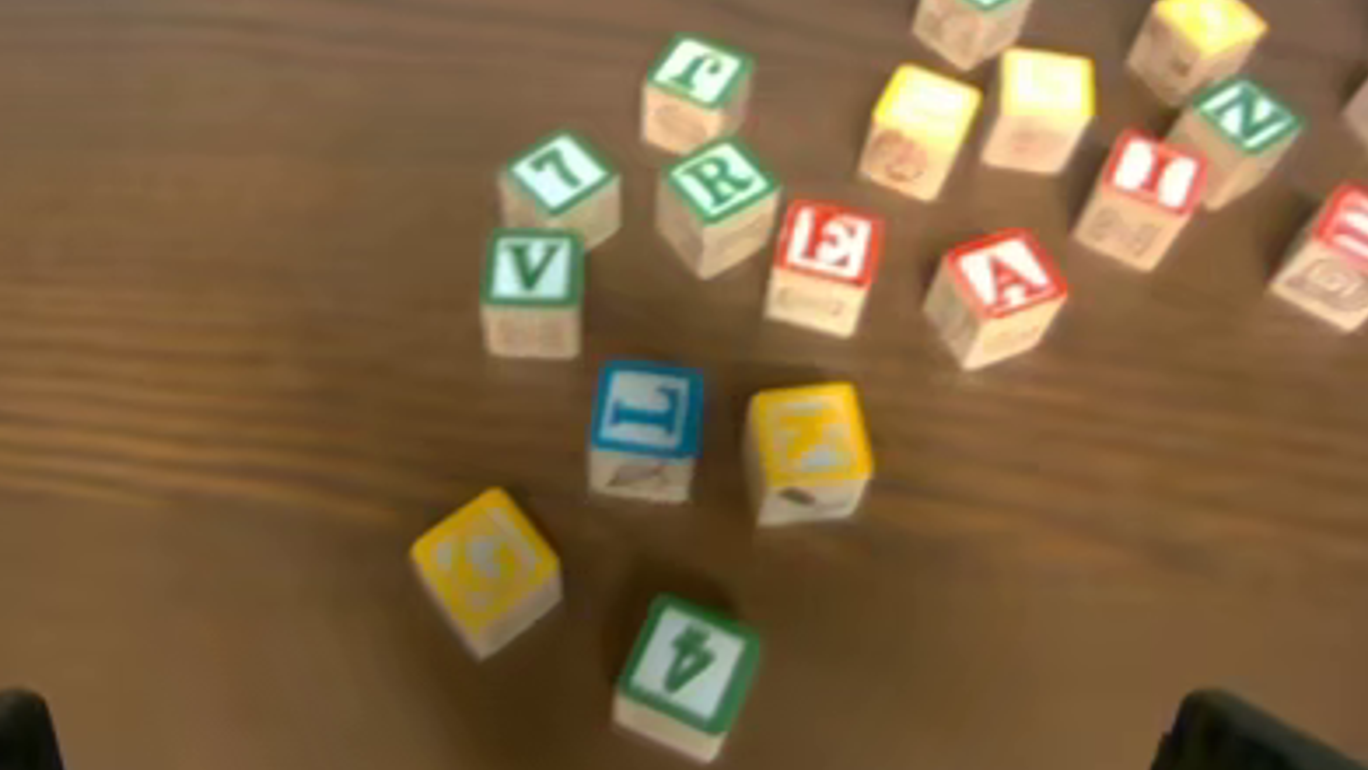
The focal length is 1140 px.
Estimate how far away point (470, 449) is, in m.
0.36
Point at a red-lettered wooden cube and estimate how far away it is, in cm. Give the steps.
Position in the image: (827, 236)
Edge pixels: (807, 328), (839, 209)
Apparent span = sqrt((839 - 807)^2 + (328 - 209)^2) = 123 px
True span: about 4.0 cm
Distance from the camera = focal length * true span / apparent span = 1140 * 4.0 / 123 = 37.1 cm
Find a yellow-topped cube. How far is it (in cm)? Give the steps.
Position in the image: (921, 120)
Edge pixels: (895, 186), (939, 76)
Apparent span = sqrt((939 - 895)^2 + (186 - 76)^2) = 118 px
True span: about 4.1 cm
Distance from the camera = focal length * true span / apparent span = 1140 * 4.1 / 118 = 39.6 cm
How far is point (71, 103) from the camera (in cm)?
44.0
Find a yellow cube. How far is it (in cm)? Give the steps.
Position in the image: (488, 565)
Edge pixels: (439, 607), (538, 536)
Apparent span = sqrt((538 - 439)^2 + (607 - 536)^2) = 122 px
True span: about 3.3 cm
Distance from the camera = focal length * true span / apparent span = 1140 * 3.3 / 122 = 30.8 cm
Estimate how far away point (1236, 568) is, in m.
0.34
